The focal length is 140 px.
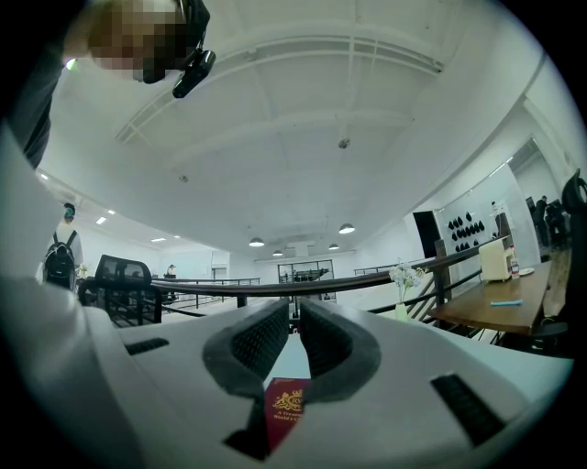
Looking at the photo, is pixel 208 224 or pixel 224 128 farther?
pixel 208 224

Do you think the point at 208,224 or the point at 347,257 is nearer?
the point at 208,224

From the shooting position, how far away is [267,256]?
707.6 cm

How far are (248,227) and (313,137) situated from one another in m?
3.83

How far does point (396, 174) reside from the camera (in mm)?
2632

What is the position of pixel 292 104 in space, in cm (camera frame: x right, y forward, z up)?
(-3.3, 174.1, 201.1)

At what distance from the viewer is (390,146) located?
2.42 metres

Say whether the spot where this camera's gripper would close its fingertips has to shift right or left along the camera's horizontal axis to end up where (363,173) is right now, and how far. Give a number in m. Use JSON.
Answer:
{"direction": "right", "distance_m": 1.794}

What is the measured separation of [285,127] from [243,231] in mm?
4141

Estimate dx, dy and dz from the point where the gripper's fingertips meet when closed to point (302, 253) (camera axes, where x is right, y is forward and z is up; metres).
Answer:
(0.354, 5.862, -0.899)

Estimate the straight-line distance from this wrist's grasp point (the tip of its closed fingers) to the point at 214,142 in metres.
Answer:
3.04

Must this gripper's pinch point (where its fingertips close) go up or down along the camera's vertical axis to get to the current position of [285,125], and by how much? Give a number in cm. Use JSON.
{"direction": "up", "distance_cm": 190.7}

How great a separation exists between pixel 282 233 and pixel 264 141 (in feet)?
13.00

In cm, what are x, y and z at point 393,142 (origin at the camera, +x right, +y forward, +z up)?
(218.1, 233.2, 195.4)

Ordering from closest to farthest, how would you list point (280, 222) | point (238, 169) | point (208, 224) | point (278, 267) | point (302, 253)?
point (238, 169), point (208, 224), point (280, 222), point (302, 253), point (278, 267)

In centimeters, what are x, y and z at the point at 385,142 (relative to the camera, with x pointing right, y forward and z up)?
(196.7, 235.7, 192.1)

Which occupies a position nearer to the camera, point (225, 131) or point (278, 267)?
point (225, 131)

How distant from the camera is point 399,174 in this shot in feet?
8.35

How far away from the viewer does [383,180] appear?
3.13m

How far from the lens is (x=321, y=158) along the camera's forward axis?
279.6cm

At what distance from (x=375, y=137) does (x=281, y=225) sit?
409.5 centimetres

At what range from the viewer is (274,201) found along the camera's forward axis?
3994mm

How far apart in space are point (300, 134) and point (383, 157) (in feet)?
6.76

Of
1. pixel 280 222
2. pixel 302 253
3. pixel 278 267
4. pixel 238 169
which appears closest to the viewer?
pixel 238 169

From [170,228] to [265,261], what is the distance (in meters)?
4.77

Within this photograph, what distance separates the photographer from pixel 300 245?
6086mm

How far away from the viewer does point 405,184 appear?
2.45 m
